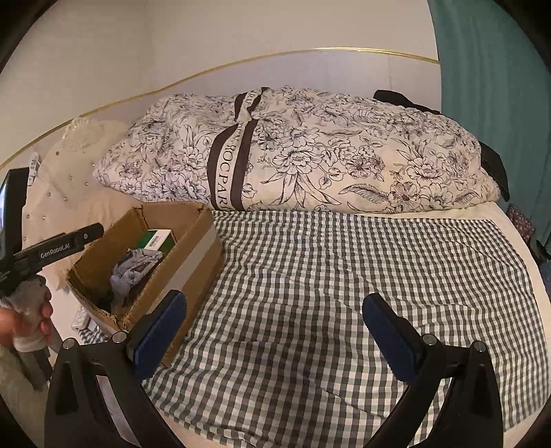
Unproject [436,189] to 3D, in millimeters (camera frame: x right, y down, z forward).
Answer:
(457, -120, 469)

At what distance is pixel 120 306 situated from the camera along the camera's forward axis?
0.288 m

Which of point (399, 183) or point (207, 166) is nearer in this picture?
point (399, 183)

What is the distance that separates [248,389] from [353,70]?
1396 mm

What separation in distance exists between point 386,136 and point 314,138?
0.235 meters

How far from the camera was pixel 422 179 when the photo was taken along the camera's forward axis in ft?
1.590

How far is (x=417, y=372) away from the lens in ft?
0.167

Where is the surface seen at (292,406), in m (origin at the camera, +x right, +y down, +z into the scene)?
(0.022, 0.229, 0.209)

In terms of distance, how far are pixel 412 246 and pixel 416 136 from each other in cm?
39.5

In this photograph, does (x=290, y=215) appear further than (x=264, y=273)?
Yes

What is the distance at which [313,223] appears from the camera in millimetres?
532

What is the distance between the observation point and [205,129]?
0.636 metres

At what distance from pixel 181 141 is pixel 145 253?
19.42 inches

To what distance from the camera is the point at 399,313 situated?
0.293 meters

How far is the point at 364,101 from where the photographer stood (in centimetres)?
67.7

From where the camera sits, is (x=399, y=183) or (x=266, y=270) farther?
(x=399, y=183)

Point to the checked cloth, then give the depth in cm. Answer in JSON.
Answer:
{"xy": [344, 276], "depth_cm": 38.9}

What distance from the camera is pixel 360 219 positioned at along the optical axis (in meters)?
0.518
